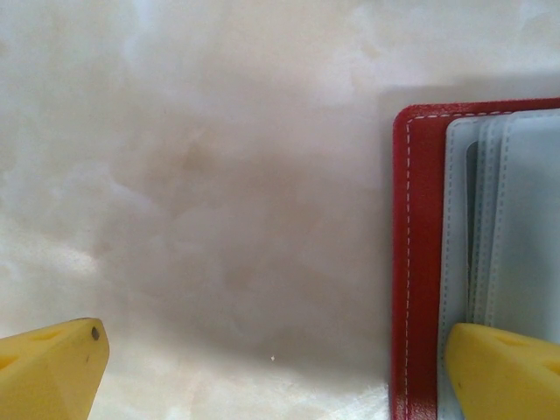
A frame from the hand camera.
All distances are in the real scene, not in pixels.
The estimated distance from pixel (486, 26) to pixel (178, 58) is eight centimetres.
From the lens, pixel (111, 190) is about ten centimetres away.
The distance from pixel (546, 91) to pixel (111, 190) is twelve centimetres.
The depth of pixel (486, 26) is nine centimetres.
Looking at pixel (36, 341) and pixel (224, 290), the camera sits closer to pixel (36, 341).
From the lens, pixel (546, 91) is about nine centimetres away.
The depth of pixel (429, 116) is nine centimetres.
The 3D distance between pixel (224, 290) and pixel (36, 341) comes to five centimetres.
